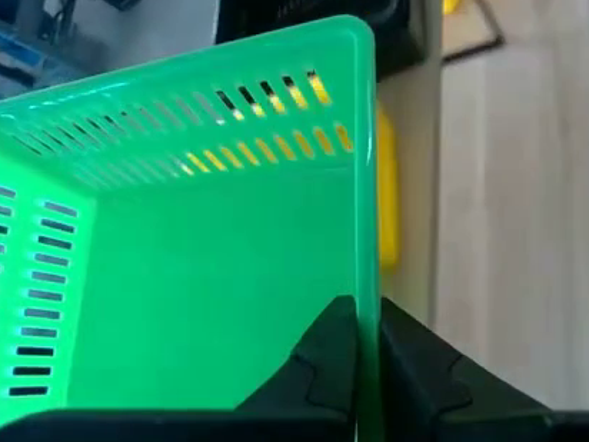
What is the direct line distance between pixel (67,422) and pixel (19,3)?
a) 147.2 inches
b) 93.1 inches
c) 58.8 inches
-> a
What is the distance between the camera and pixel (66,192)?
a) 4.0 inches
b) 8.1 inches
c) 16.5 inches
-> b
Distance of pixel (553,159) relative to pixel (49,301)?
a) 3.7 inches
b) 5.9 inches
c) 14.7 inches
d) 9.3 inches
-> c
